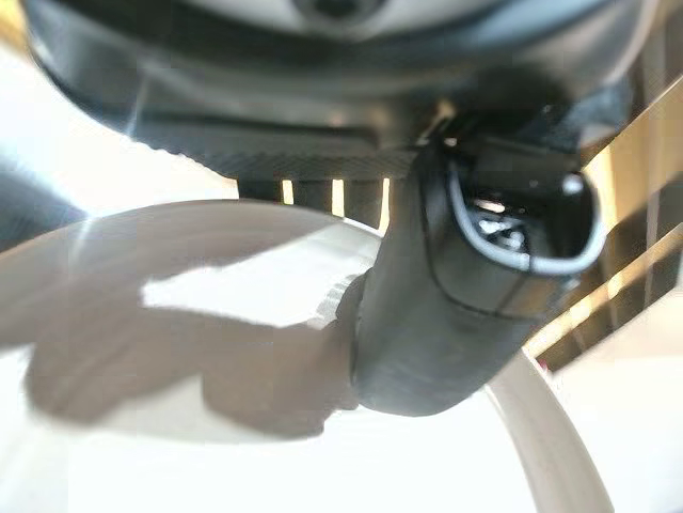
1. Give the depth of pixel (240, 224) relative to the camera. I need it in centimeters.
The depth is 10.6cm.
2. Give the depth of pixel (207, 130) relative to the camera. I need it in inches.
Somewhere near 2.8in.
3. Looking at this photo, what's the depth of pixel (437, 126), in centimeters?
Somewhere near 6.2cm.
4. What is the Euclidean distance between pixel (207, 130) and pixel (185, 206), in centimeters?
About 3.8cm, straight-line.
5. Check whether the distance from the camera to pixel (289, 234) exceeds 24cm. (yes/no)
no
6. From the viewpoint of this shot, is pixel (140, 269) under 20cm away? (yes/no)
yes
